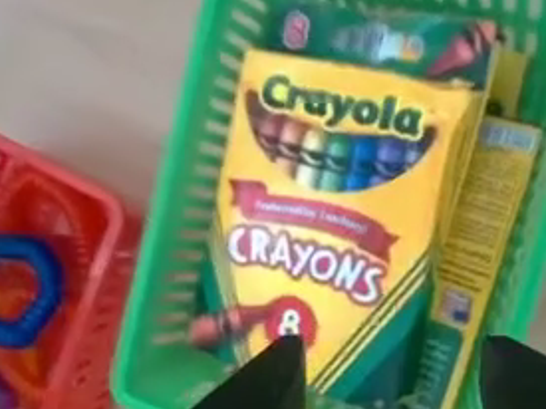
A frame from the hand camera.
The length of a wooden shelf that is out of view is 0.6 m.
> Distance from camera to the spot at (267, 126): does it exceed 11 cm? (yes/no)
yes
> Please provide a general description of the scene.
A green plastic basket holding yellow and green crayon boxes rests on a pale surface. To its left is part of a red basket containing a blue ring-shaped object and other items. Dark gripper fingers are visible at the bottom edge of the photo.
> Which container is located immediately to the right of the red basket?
The green basket.
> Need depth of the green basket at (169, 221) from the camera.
19 cm
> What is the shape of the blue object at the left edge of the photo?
It is shaped like a ring.
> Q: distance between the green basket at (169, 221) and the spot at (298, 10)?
7 cm
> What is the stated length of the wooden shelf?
0.6 m.
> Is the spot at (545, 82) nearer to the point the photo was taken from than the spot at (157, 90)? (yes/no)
yes
